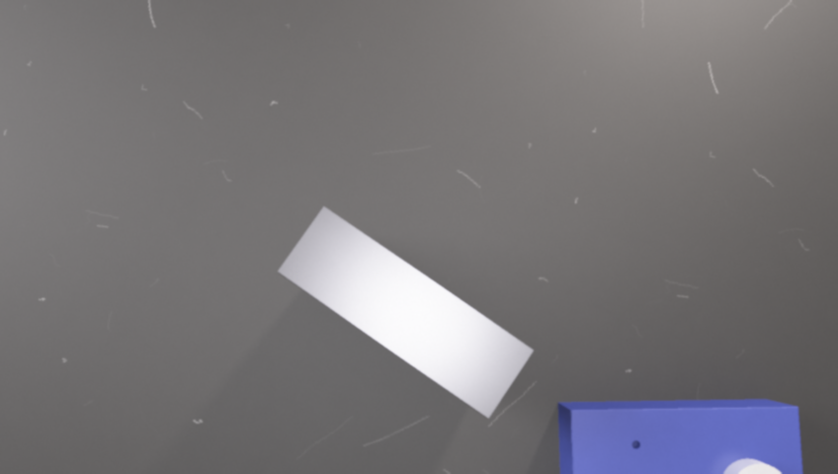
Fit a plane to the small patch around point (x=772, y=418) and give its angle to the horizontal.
0°.
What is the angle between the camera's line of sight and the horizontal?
84°.
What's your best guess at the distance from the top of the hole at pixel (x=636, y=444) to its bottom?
0.6 centimeters.
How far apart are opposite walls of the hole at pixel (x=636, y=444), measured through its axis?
0.5 centimeters.
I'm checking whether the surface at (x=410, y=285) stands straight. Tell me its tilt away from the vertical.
90°.
